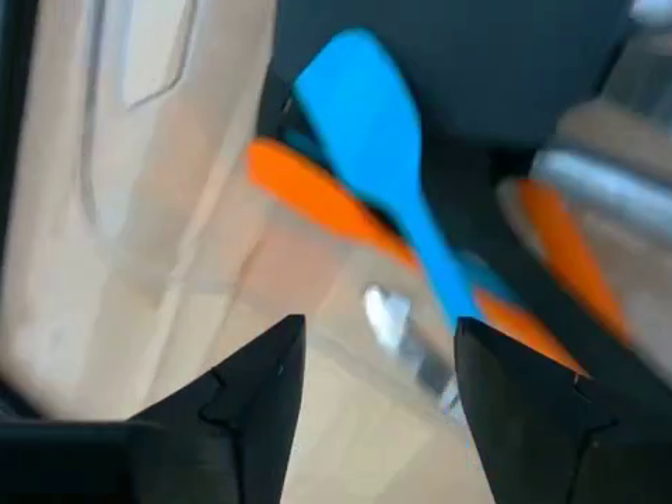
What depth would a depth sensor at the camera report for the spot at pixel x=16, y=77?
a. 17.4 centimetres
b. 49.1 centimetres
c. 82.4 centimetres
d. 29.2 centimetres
d.
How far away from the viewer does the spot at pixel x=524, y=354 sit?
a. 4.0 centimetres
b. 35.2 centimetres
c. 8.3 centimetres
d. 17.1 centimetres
c.
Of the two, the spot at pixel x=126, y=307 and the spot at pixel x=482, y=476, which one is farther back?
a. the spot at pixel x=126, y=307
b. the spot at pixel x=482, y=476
a.
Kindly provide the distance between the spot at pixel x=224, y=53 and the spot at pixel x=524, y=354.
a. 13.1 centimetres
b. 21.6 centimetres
b.
